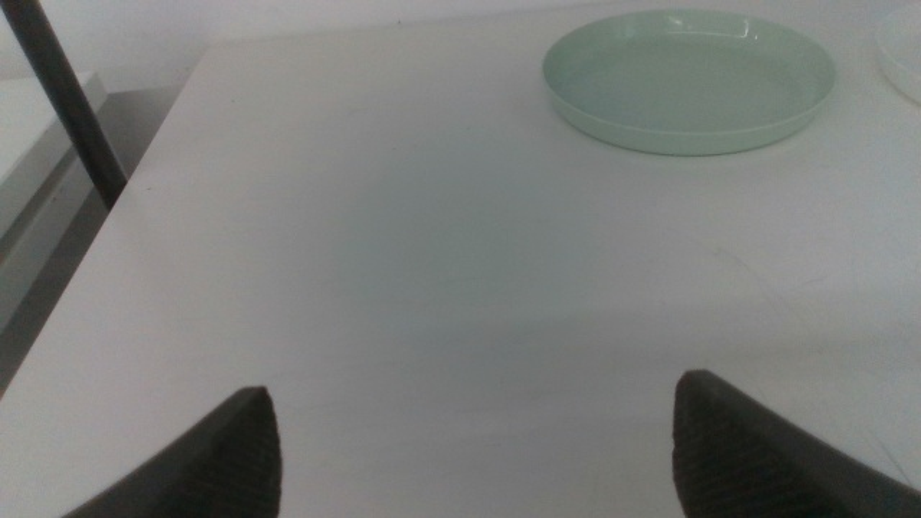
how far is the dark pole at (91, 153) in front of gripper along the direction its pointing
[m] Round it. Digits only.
0.31
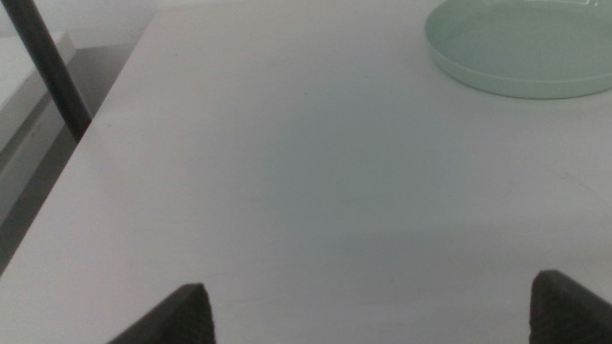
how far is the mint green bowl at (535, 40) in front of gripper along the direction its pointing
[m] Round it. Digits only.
0.36
